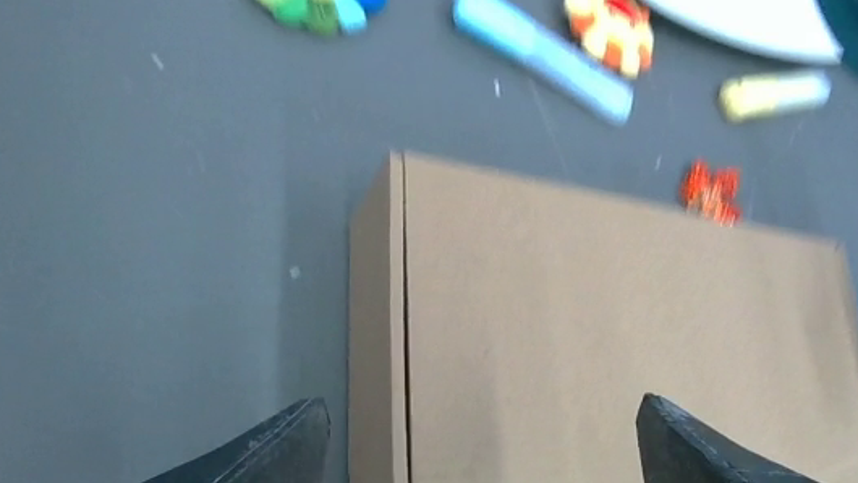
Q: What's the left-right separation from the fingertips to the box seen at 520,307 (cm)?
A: Right: 1.5 cm
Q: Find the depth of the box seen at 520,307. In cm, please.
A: 24.2 cm
